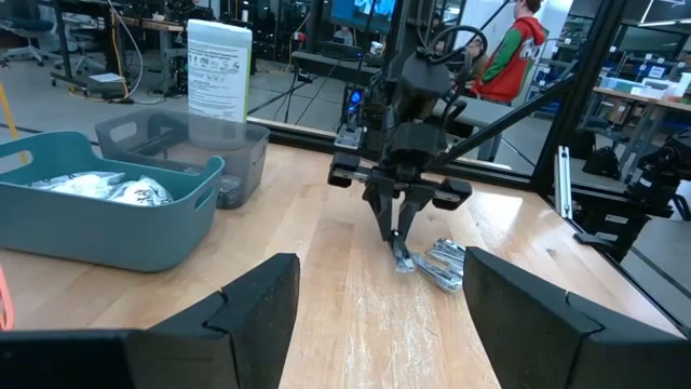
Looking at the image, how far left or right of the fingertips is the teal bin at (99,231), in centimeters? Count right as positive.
-22.2

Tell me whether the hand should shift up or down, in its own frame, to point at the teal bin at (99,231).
down

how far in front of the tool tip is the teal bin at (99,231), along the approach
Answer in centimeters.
17.0

